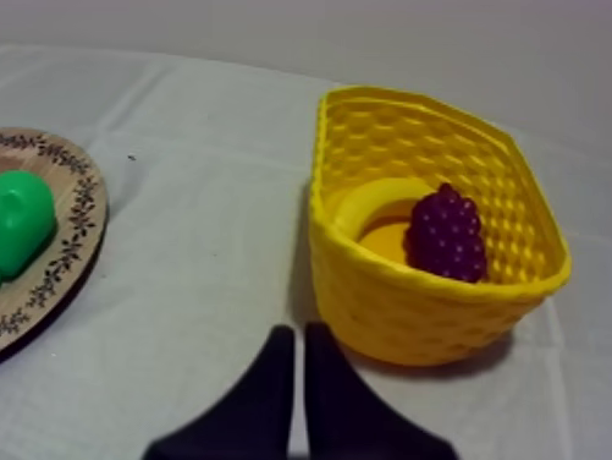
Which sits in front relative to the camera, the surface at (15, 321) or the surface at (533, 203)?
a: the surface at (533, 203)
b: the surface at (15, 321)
b
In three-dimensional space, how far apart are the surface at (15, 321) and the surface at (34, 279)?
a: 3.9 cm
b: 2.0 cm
a
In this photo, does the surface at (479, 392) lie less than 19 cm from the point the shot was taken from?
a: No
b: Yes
a
